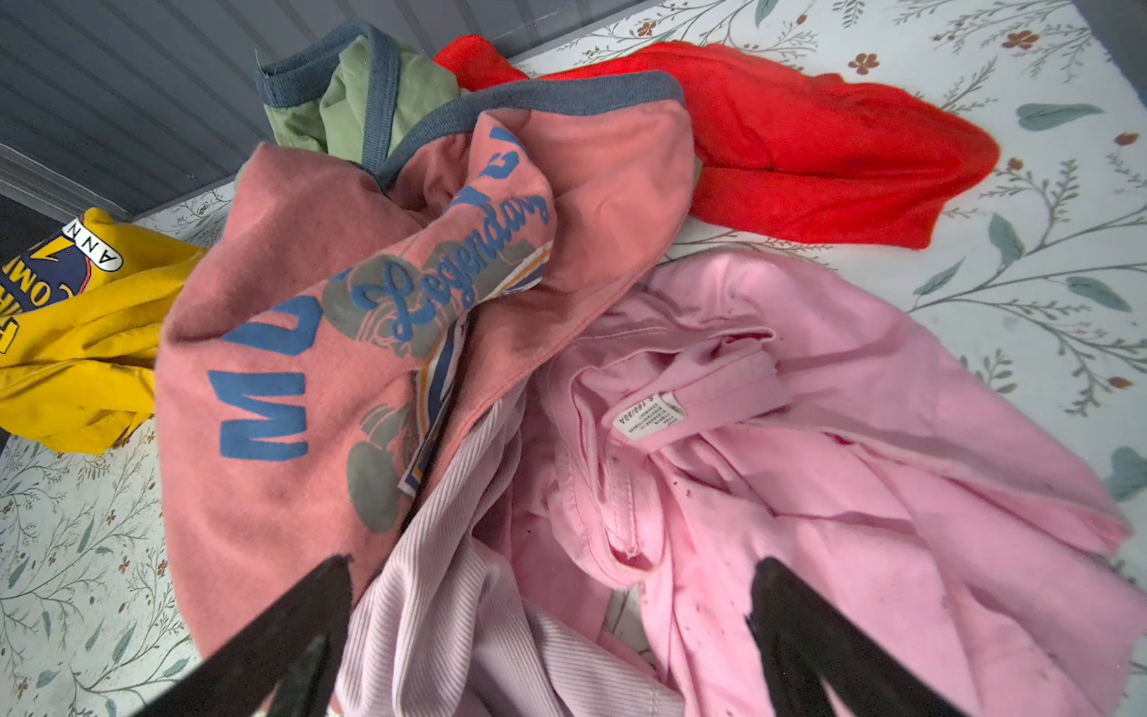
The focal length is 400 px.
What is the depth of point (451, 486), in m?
0.142
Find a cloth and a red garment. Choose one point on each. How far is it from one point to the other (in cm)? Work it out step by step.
Cloth: at (312, 359), depth ≈ 12.7 cm
Red garment: at (834, 162), depth ≈ 22.2 cm
Difference in the image plane ≈ 25.1 cm
Depth difference = 22.2 − 12.7 = 9.5 cm
Distance = √(difference in the image plane² + depth difference²) = √(25.1² + 9.5²) = 26.8 cm
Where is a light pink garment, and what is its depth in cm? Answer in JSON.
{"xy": [898, 484], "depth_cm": 17.0}
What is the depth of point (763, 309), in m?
0.213
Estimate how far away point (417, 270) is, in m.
0.148
